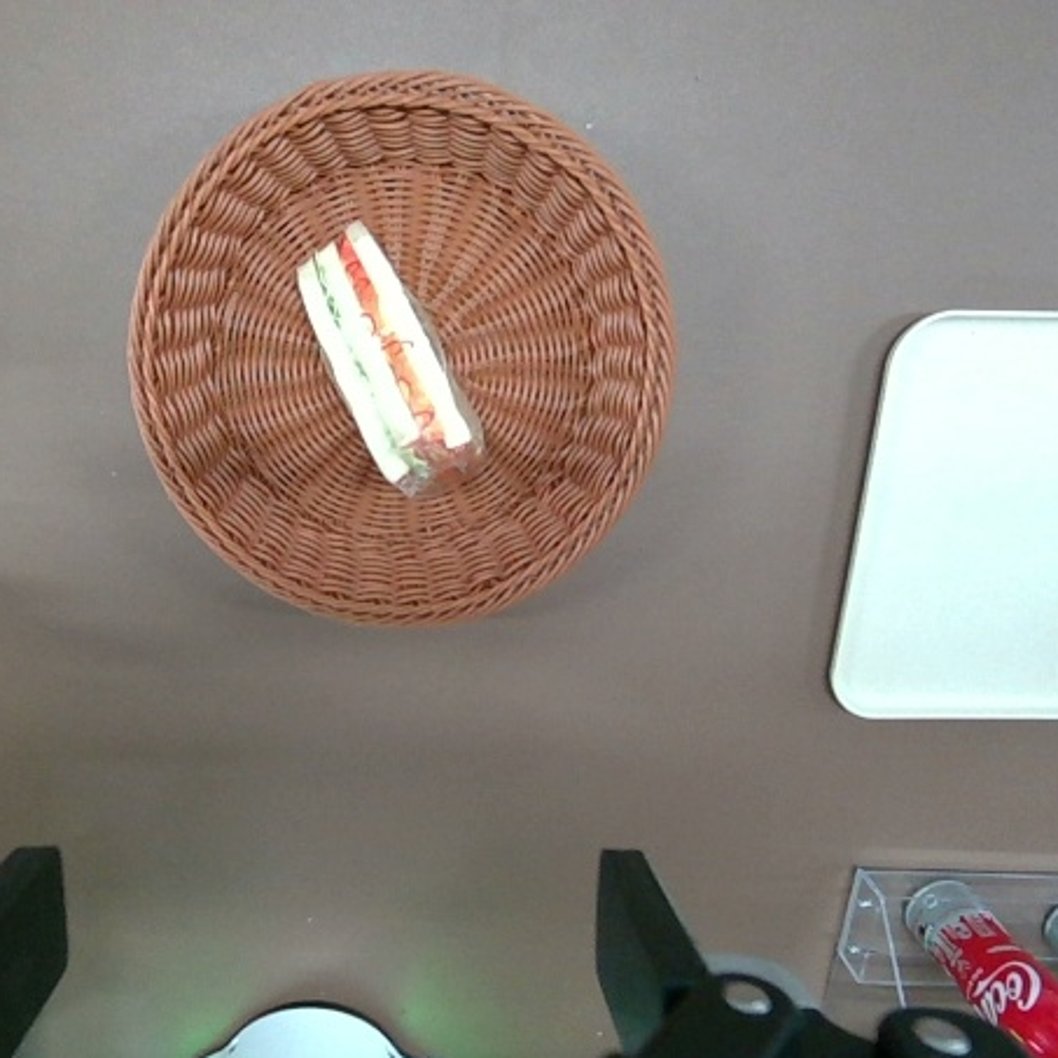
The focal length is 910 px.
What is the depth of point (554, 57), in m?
0.49
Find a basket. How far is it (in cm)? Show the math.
Position in the image: (505, 223)
Edges: (400, 73), (400, 622)
Apparent size = 622 - 73 = 549 px
Real size ≈ 28.9 cm
Distance from the camera = focal length · real size / apparent size = 910 · 28.9 / 549 = 47.9 cm
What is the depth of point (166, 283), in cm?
47.7
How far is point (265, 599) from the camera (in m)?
0.59
